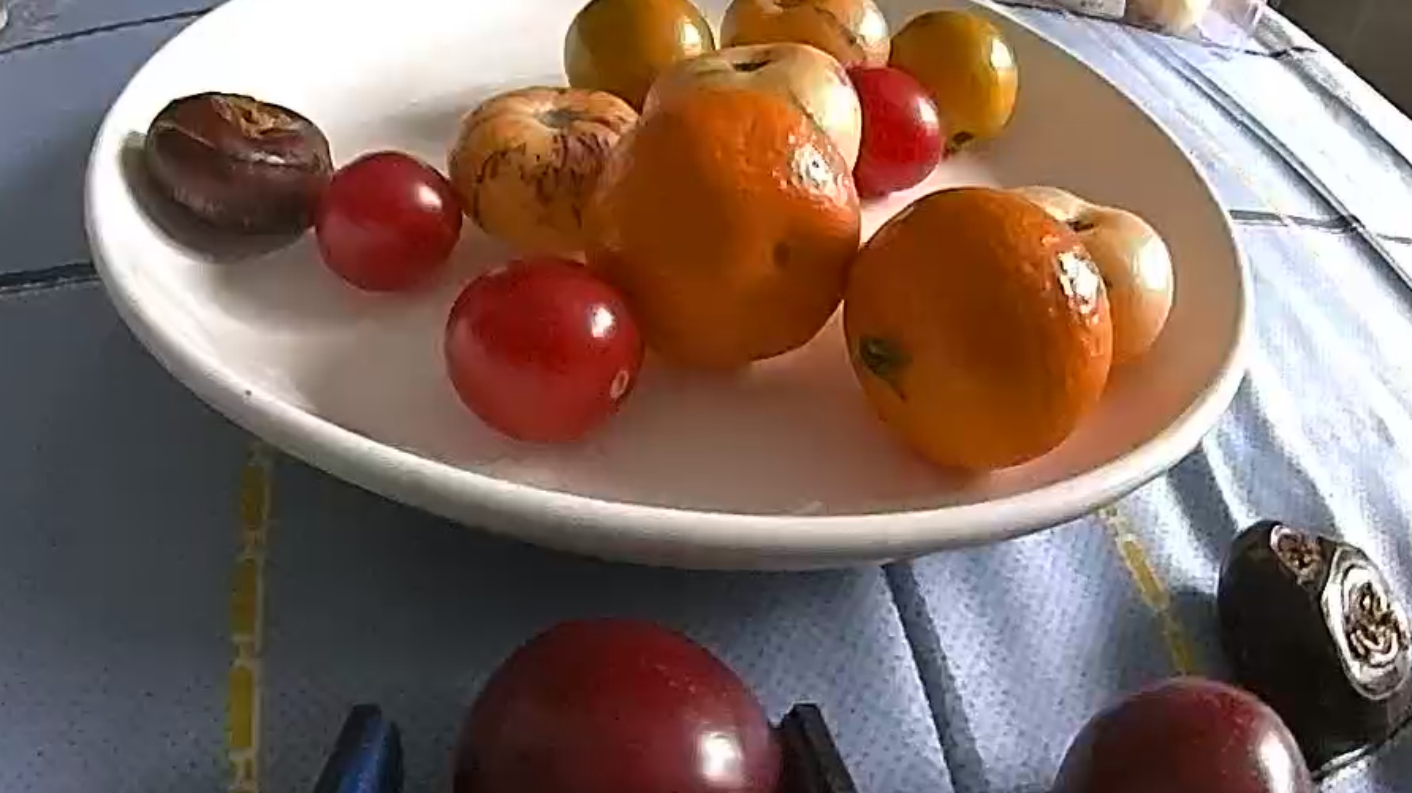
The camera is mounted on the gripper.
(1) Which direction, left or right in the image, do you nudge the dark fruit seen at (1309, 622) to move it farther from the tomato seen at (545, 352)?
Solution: right
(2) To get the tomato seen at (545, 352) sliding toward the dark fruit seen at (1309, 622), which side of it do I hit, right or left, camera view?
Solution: left
